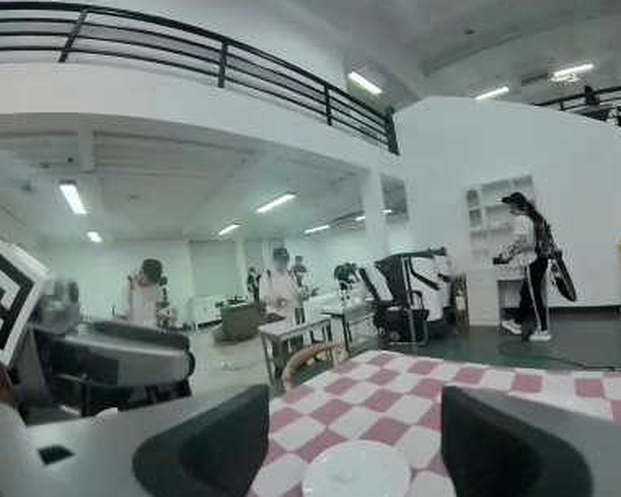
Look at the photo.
Give an estimate of the distance between the spot at column 507, row 116 and the spot at column 132, row 149.
[1] 4.85 meters
[2] 2.37 meters
[1] 4.85 meters

Determine whether the spot at column 186, row 129 or the spot at column 493, row 173 is closer to the camera.
[1] the spot at column 186, row 129
[2] the spot at column 493, row 173
[1] the spot at column 186, row 129

how far between the spot at column 564, row 253 and the spot at column 186, row 129
[1] 6.75 meters
[2] 2.96 meters
[3] 4.47 meters
[4] 10.18 meters
[3] 4.47 meters

Taking depth into account, what's the distance between the spot at column 414, row 277 and the spot at column 493, row 173?
[1] 1.99 meters
[2] 1.00 meters
[1] 1.99 meters

